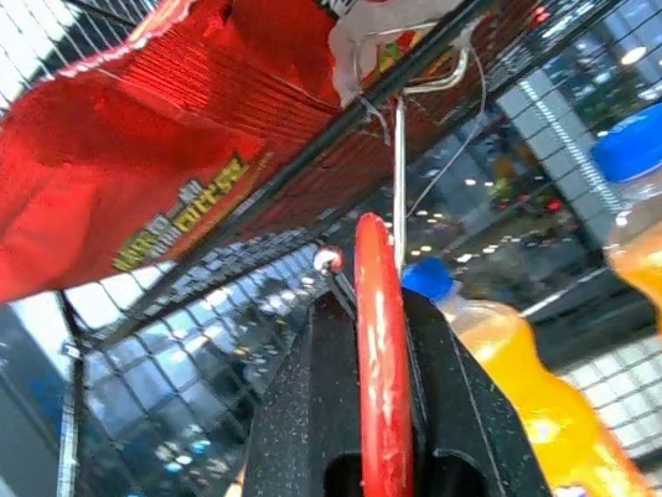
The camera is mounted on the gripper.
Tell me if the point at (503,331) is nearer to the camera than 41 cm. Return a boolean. True
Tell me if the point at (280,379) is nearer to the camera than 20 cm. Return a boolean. True
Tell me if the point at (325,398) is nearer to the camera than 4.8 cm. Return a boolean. False
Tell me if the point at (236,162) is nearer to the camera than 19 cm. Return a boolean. True
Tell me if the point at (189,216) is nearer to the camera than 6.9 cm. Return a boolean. False
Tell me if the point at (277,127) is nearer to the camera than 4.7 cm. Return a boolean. False
